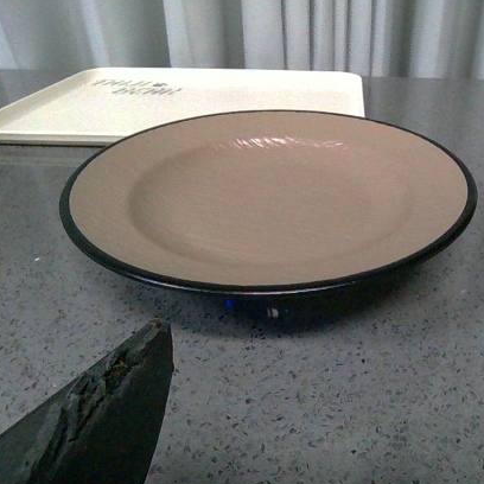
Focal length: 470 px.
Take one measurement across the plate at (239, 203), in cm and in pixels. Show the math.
Actual size ~ 21.0 cm
Opposite edges: (61, 210), (476, 195)
Size in pixels = sqrt((476 - 61)**2 + (210 - 195)**2) = 415 px
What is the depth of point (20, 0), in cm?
68.2
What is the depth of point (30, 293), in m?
0.25
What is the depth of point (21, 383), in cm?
19.9
